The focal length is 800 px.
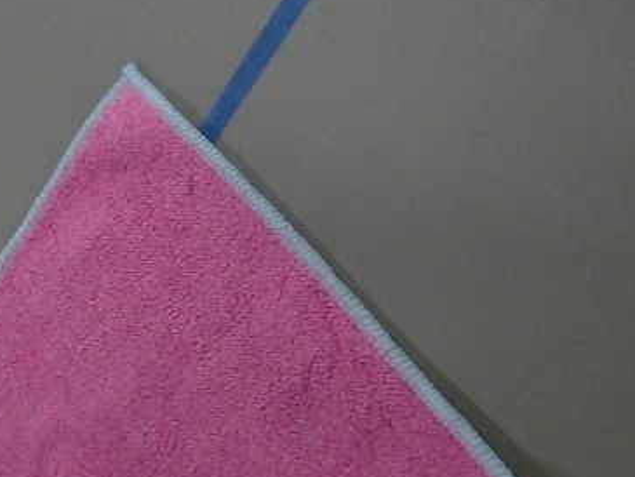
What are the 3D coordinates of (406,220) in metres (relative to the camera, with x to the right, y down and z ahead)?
(0.028, -0.006, 0.254)

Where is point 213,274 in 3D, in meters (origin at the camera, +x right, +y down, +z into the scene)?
(-0.037, 0.013, 0.280)

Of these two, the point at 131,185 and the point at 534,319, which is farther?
the point at 131,185

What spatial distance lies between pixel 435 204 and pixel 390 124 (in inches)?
1.18

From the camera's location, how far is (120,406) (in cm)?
29.5

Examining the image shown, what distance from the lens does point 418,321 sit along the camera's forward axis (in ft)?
0.822

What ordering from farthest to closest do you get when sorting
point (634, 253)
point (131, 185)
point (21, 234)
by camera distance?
point (21, 234) > point (131, 185) > point (634, 253)

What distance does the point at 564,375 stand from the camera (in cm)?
23.1

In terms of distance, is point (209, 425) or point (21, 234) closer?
point (209, 425)

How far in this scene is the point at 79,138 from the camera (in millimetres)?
310

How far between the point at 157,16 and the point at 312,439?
16.4 centimetres

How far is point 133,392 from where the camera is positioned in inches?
11.52

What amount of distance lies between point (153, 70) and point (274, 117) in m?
0.056

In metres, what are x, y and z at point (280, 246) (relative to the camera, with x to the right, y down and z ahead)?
(-0.012, 0.003, 0.270)

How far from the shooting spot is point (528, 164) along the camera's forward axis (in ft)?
0.783

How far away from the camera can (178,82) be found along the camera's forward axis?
0.966 ft

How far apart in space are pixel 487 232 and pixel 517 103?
3.9 centimetres

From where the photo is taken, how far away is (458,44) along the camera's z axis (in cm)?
25.0

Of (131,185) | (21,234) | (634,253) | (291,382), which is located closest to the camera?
(634,253)

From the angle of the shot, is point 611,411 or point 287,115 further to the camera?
point 287,115

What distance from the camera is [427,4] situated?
0.255 m

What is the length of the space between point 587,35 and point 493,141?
0.038 metres

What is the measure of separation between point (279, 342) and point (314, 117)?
0.249ft
